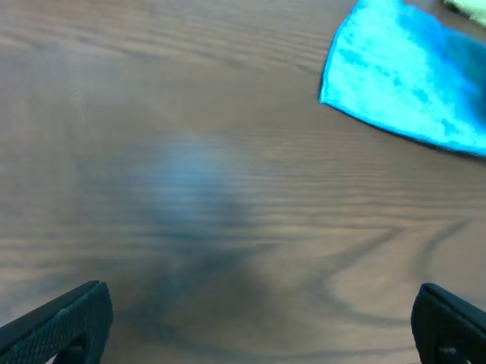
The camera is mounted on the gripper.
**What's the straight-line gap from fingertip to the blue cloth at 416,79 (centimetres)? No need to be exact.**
40

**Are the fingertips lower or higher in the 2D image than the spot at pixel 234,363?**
higher

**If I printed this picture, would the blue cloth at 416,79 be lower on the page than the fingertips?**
no

